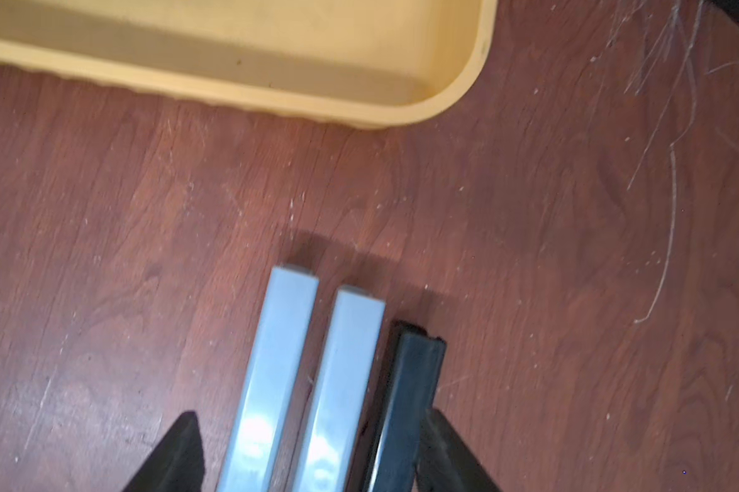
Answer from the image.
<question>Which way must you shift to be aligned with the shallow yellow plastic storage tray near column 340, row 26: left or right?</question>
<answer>I'm going with right.</answer>
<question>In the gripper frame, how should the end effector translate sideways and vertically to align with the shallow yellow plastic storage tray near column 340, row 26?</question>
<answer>It's 13 millimetres right and 58 millimetres up in the gripper's frame.</answer>
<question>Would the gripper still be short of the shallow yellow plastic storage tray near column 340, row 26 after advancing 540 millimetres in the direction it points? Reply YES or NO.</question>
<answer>NO</answer>
